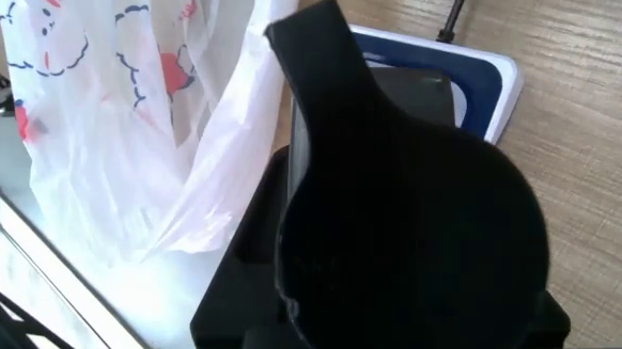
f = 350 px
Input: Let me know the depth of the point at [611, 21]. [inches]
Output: The estimated depth of the point at [611, 21] from the camera is 6.8 in.
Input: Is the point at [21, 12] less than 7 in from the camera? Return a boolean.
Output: False
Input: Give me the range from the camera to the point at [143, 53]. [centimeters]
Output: The camera sees the point at [143, 53] at a depth of 29.7 cm.
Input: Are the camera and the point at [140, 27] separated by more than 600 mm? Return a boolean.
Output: False
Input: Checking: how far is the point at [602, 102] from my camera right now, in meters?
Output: Seen from the camera, the point at [602, 102] lies at a depth of 0.179 m.
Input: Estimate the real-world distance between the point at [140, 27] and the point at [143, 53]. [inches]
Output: The direct distance between the point at [140, 27] and the point at [143, 53] works out to 0.9 in.
